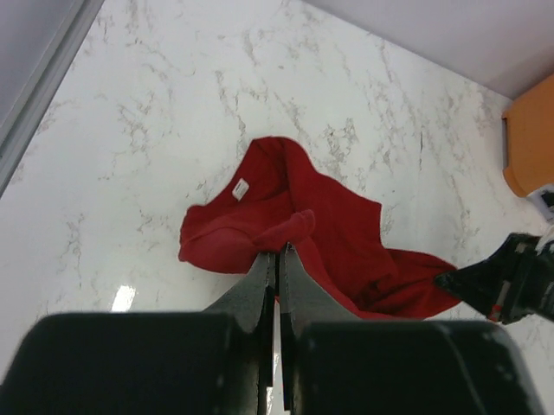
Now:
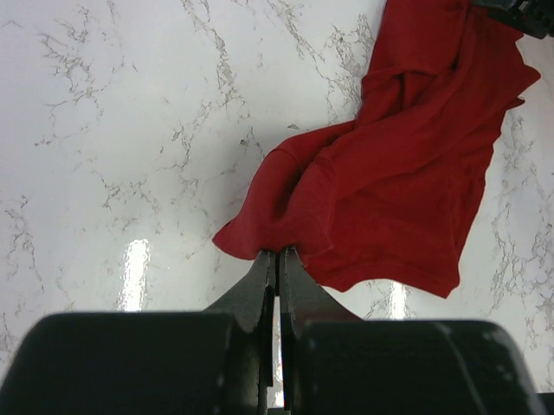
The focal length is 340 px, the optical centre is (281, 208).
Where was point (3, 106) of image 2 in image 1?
[83, 150]
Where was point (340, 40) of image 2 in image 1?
[331, 134]
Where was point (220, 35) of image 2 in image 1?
[243, 120]
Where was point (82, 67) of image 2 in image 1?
[142, 130]
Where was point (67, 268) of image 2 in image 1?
[101, 272]
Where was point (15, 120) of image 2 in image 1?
[88, 160]
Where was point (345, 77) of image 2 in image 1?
[332, 161]
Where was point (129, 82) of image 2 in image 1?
[172, 144]
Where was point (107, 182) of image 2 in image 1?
[144, 213]
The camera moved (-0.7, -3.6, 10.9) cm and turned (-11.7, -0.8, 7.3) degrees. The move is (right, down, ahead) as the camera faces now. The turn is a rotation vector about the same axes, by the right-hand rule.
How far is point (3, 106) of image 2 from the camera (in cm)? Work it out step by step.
Same point in image 1: (83, 150)
Lens distortion: small
With the camera's turn undone = (83, 150) rotated by (11.7, 0.8, -7.3) degrees = (69, 103)
Parallax in x = 69 − 3 = 66 px
Pixels from centre = 69 − 281 = -212 px
Depth = (focal length × move right − pixels from centre × move ahead) ÷ parallax = (340 × (-0.7) − (-212) × 10.9) ÷ 66 = (-238 − (-2310.8)) ÷ 66 = 2072.8 ÷ 66 = 31.4 cm
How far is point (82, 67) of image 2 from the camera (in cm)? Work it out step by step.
Same point in image 1: (142, 130)
Lens distortion: small
With the camera's turn undone = (142, 130) rotated by (11.7, 0.8, -7.3) degrees = (125, 73)
Parallax in x = 125 − 82 = 43 px
Pixels from centre = 125 − 281 = -156 px
Depth = (focal length × move right − pixels from centre × move ahead) ÷ parallax = (340 × (-0.7) − (-156) × 10.9) ÷ 43 = (-238 − (-1700.4)) ÷ 43 = 1462.4 ÷ 43 = 34.0 cm
